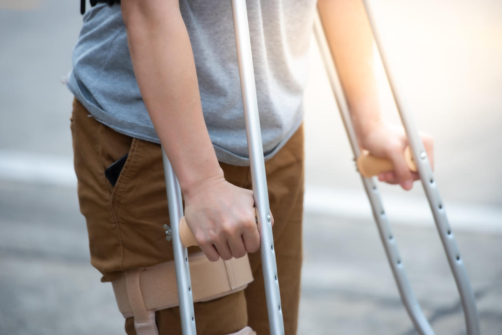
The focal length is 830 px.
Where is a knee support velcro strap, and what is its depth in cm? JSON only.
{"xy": [165, 290], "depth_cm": 116.2}
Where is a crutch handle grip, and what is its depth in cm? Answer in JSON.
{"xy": [189, 235], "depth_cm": 107.0}
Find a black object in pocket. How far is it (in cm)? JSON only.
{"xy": [115, 169], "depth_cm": 114.1}
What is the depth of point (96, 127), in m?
1.168
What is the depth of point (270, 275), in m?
1.063
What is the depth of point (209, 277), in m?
1.166
